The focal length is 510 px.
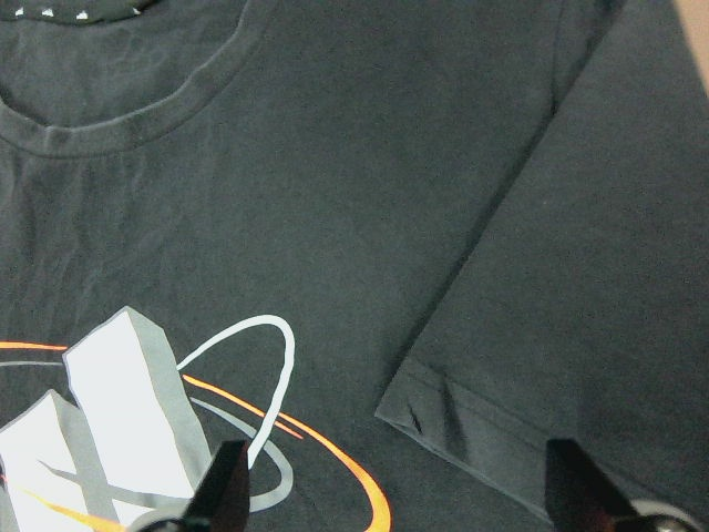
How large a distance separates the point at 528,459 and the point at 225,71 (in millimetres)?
217

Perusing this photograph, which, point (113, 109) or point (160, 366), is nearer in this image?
point (160, 366)

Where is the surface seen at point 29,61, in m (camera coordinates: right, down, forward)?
(-0.183, -0.114, 0.285)

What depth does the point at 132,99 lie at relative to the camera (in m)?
0.262

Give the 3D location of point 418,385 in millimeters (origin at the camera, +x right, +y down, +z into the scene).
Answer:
(24, 46, 194)

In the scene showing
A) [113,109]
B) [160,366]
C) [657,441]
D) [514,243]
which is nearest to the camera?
[657,441]

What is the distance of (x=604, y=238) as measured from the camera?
0.188 meters

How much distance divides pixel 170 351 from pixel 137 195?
0.264ft

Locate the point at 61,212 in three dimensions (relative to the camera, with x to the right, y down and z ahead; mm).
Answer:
(-150, -27, 261)

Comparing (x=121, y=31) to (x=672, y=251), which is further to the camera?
(x=121, y=31)

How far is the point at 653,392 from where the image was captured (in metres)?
0.172

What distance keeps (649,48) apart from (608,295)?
99 mm

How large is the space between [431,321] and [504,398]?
0.126 feet

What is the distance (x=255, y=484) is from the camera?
207 millimetres

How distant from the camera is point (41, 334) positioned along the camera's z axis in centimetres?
24.7

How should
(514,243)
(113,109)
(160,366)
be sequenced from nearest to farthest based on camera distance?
(514,243), (160,366), (113,109)

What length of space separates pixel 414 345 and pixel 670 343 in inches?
3.47

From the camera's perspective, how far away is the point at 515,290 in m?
0.193

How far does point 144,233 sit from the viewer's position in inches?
9.72

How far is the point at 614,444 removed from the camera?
0.562ft

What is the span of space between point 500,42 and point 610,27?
0.144 ft

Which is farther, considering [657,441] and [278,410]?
[278,410]

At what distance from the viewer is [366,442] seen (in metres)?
0.200
